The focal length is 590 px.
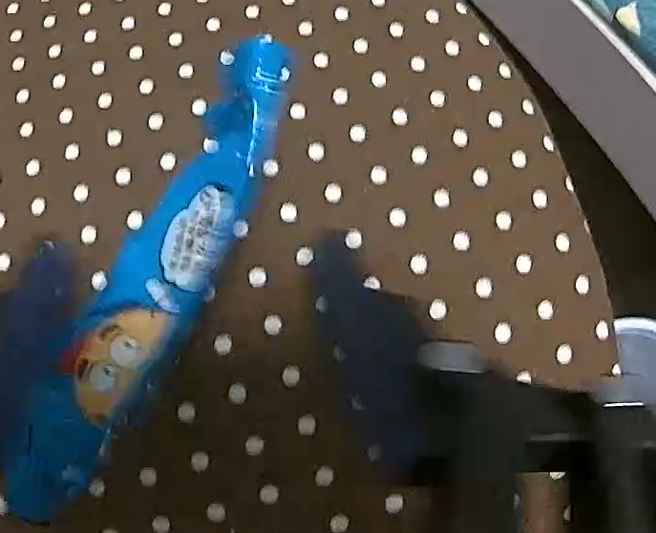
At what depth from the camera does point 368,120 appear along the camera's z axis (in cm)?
14.7

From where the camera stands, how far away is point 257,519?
12.0 centimetres

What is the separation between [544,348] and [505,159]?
0.049 meters

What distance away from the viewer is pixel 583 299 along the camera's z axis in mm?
136

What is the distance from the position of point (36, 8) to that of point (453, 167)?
0.134 meters

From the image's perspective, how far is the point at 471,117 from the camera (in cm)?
14.9

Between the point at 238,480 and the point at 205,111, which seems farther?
the point at 205,111

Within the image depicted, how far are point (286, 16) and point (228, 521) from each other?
0.433 ft

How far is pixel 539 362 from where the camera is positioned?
13.2 centimetres

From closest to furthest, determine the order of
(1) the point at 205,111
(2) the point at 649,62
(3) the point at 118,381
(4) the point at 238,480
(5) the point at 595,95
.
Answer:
(3) the point at 118,381 < (4) the point at 238,480 < (1) the point at 205,111 < (2) the point at 649,62 < (5) the point at 595,95

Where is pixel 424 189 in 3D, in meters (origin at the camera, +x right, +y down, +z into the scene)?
(0.024, -0.018, 0.143)

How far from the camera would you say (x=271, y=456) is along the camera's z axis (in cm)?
12.4

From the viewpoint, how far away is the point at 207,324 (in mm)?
132

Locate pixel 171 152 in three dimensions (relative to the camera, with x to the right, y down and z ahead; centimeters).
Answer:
(-3.9, -2.8, 14.3)

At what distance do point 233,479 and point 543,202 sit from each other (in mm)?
97

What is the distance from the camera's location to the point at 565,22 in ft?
1.878

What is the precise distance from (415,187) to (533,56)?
1.991ft

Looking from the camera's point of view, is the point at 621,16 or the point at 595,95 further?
the point at 595,95

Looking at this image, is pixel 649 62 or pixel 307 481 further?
pixel 649 62

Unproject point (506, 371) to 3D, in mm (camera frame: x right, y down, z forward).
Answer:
(41, 26, 131)

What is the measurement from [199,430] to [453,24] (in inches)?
4.95

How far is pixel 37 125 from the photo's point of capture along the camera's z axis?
5.64 inches

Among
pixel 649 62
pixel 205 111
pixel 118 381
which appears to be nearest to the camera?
pixel 118 381
